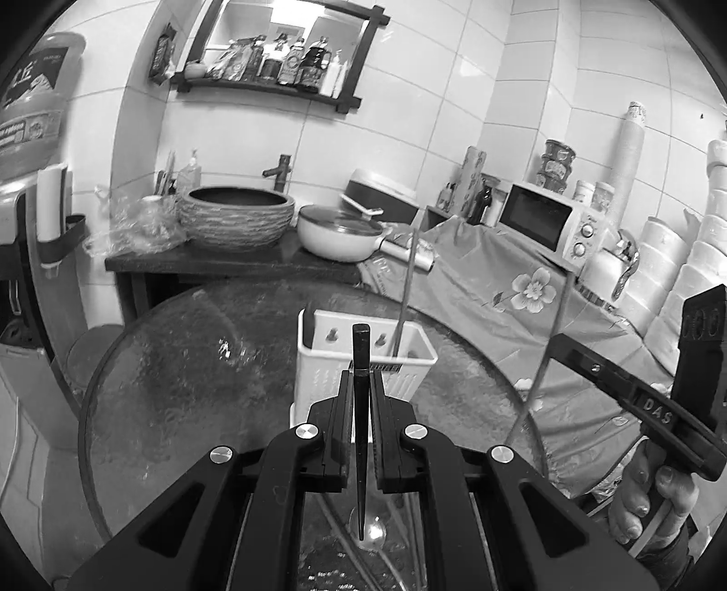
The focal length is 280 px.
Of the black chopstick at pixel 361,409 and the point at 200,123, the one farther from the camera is the point at 200,123.
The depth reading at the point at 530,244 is 907mm.
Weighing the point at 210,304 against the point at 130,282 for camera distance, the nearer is the point at 210,304.
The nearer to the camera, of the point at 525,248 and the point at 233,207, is the point at 233,207.
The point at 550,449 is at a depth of 571mm.
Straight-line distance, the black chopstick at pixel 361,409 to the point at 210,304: 504mm.
